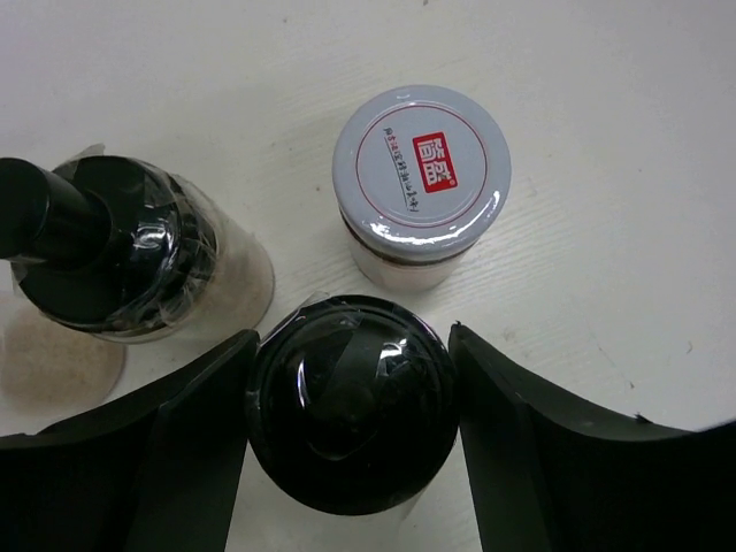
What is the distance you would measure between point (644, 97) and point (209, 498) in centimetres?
29.4

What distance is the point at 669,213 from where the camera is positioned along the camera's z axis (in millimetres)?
246

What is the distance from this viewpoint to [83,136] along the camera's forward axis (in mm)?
260

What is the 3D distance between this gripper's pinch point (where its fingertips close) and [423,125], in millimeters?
76

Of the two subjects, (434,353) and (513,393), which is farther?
(434,353)

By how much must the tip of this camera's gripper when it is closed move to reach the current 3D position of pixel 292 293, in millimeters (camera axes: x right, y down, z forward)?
(-36, -12, 93)

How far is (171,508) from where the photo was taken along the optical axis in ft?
0.269

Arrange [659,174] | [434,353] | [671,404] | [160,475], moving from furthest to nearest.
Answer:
[659,174] → [671,404] → [434,353] → [160,475]

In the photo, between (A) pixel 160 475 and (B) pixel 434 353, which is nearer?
(A) pixel 160 475

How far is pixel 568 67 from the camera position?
0.859ft

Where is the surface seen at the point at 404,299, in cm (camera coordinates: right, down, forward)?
(1.8, 1.0, 24.1)

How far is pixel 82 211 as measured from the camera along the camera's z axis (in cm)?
11.6

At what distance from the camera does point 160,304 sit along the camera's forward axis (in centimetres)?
13.9

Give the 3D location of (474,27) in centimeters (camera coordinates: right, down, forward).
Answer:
(6.2, -15.1, 26.7)

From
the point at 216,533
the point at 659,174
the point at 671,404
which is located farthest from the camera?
the point at 659,174

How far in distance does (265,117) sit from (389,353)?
0.624 ft

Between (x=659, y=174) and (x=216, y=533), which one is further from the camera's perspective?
(x=659, y=174)

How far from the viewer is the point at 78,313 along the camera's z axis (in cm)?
13.3

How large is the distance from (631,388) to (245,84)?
0.888 ft

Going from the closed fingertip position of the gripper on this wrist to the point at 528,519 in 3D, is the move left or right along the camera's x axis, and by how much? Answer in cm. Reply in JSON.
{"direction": "right", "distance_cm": 3.2}

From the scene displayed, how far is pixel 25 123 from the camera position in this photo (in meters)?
0.261

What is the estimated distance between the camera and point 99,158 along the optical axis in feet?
0.461

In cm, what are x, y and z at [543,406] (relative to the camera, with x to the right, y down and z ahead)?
(3.1, 2.3, 8.0)

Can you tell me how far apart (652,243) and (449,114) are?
158 mm

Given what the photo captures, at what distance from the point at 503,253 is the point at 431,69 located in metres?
0.116

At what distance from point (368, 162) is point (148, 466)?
0.112 metres

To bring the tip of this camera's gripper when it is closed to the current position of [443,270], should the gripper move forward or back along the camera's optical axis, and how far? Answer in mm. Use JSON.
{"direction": "forward", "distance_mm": 45}
